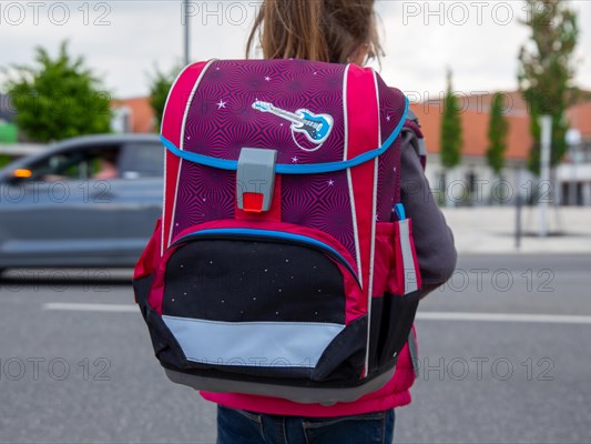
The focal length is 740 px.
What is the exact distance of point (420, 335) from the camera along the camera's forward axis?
5.54 meters

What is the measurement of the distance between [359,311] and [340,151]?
10.8 inches

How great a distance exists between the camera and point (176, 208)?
1.33 m

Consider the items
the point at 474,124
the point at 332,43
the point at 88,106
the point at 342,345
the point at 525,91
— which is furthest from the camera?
the point at 474,124

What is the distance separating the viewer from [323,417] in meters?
1.41

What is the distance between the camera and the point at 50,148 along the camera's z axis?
799 centimetres

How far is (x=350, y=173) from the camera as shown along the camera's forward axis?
1.26 meters

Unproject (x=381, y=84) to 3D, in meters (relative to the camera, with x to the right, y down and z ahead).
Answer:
(0.15, -0.24, 1.32)

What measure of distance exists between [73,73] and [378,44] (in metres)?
30.3

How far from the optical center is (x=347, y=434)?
142 cm

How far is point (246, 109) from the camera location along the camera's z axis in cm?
131

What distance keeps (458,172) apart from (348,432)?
185 feet

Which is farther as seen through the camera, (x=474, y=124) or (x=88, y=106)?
(x=474, y=124)

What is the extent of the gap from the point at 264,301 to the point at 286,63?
428 millimetres

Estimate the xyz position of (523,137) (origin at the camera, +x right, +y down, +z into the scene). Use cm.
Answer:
(1944, -722, 6338)

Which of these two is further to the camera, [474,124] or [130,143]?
[474,124]

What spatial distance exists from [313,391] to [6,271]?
9216 millimetres

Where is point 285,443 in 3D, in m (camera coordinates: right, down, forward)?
(-0.02, 0.43, 1.43)

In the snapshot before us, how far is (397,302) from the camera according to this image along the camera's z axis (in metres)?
1.32

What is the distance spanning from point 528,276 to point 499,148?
48.2 meters

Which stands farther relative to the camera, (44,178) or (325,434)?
(44,178)

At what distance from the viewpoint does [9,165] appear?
7.99 meters

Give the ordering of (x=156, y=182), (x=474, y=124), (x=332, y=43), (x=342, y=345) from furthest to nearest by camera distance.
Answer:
(x=474, y=124)
(x=156, y=182)
(x=332, y=43)
(x=342, y=345)
